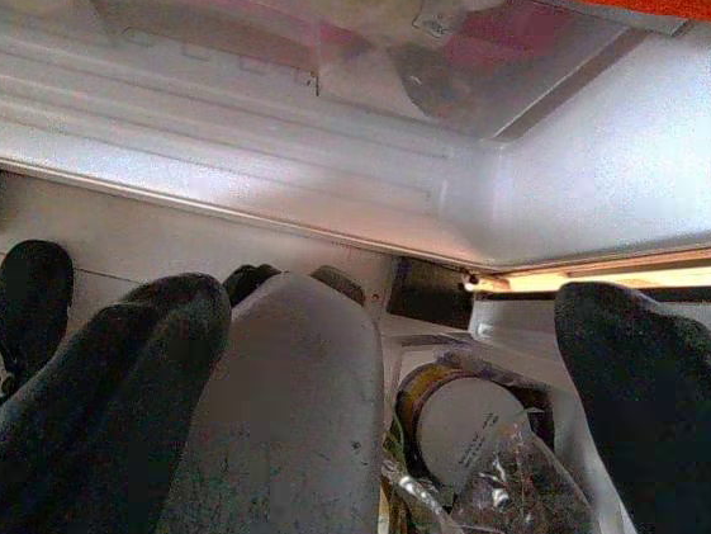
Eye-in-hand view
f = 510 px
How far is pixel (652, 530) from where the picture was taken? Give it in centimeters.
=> roughly 7.5 centimeters
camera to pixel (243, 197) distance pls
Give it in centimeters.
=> roughly 44.6 centimeters
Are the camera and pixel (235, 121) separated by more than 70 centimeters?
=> no
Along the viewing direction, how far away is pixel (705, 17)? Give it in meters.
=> roughly 0.191 meters
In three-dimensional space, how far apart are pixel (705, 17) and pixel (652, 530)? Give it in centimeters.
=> roughly 20.1 centimeters
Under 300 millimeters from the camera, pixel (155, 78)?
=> no
